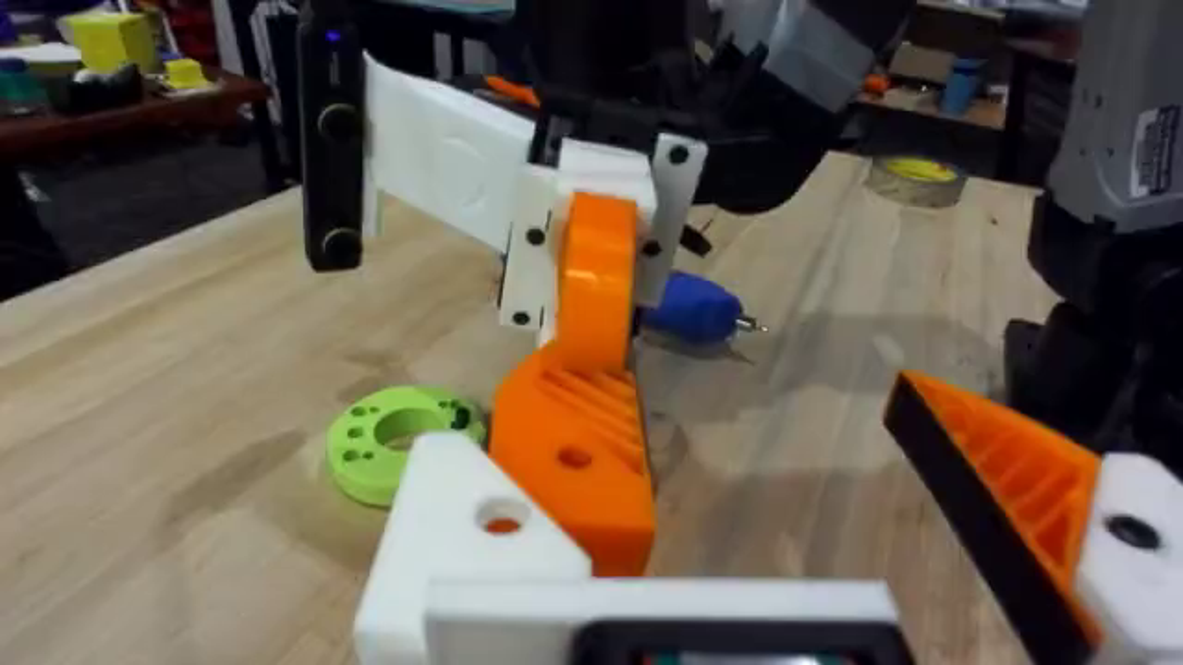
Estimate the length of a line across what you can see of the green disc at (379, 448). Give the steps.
Physical size ≈ 8.5 cm
Opposite edges: (335, 477), (459, 397)
Apparent size = √((459 - 335)² + (477 - 397)²) = 148 px
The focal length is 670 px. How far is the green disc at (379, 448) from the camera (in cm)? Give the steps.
Distance = focal length × physical size / apparent size = 670 × 8.5 / 148 = 38.5 cm
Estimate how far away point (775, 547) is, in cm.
35.5
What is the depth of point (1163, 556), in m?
0.133
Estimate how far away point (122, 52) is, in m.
1.361
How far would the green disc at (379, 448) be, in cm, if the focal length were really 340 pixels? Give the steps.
Distance = focal length × physical size / apparent size = 340 × 8.5 / 148 = 19.5 cm
